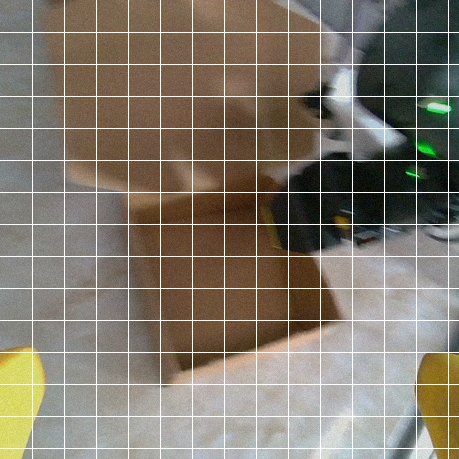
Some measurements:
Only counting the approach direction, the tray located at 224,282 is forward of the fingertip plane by 231 mm.
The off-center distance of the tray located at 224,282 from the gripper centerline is 5 mm to the left.
